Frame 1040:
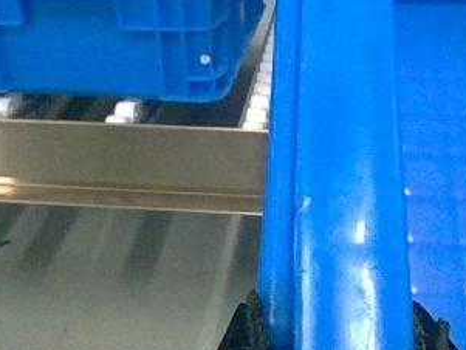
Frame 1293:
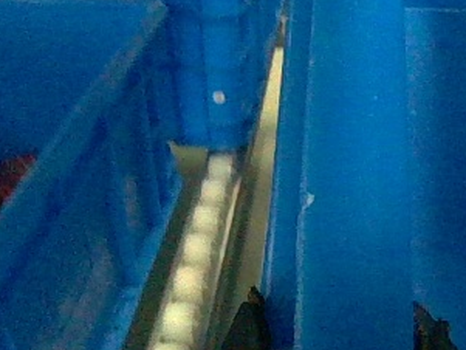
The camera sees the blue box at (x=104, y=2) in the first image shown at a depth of 647 millimetres.
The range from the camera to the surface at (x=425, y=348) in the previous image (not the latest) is 78 millimetres.
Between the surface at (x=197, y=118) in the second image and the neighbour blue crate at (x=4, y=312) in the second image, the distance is 328 millimetres.
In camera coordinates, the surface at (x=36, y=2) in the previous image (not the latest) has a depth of 666 millimetres.
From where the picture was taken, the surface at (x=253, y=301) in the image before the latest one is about 89 millimetres away.
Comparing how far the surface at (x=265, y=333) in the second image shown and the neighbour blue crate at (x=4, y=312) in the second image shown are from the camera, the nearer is the surface at (x=265, y=333) in the second image shown.
